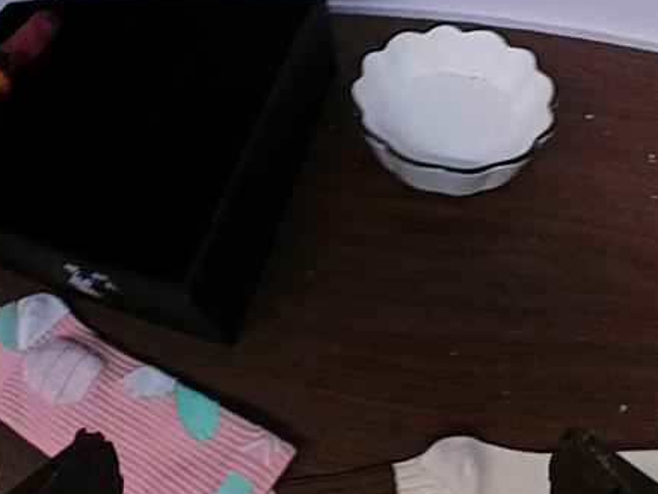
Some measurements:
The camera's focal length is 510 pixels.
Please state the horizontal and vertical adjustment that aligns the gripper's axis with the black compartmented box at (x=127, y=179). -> Left 5.2 inches; down 1.2 inches
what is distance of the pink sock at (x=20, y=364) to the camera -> Approx. 11.3 inches
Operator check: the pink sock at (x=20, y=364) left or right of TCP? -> Left
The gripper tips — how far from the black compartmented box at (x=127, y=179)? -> Approx. 10.6 inches
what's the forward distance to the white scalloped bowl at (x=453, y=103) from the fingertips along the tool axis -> Approx. 11.8 inches
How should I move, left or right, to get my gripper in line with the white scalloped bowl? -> Right
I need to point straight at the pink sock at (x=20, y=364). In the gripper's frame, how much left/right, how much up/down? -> Left 8.1 inches; down 5.2 inches
